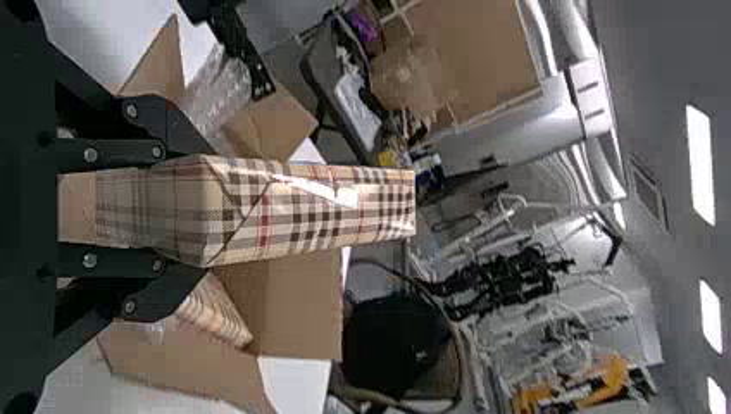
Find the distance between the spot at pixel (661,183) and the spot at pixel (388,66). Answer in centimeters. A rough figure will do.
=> 418 centimeters
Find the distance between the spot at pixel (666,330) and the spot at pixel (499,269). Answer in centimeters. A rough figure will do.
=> 538 centimeters
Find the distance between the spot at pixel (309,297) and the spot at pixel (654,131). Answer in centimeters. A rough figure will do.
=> 479 centimeters
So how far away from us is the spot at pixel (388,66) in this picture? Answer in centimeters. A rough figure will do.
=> 169 centimeters
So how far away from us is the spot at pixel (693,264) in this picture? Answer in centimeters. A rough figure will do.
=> 430 centimeters
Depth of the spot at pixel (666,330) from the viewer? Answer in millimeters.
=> 6217 millimeters
